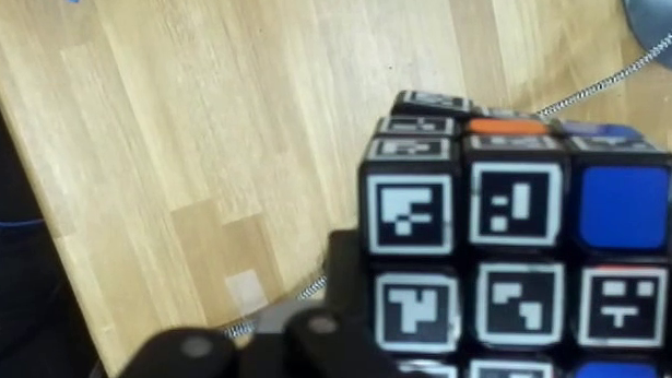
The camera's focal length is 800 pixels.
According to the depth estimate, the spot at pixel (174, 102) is 45.9 cm from the camera.
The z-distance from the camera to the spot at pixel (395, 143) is 15.5 cm.
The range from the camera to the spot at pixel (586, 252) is 14.7 cm.
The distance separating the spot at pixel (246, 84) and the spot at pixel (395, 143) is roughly 31.9 cm.
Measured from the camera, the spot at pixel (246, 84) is 46.3 cm away.
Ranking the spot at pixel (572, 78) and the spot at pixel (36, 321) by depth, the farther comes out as the spot at pixel (36, 321).
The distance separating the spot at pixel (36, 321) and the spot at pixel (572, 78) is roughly 100.1 cm.
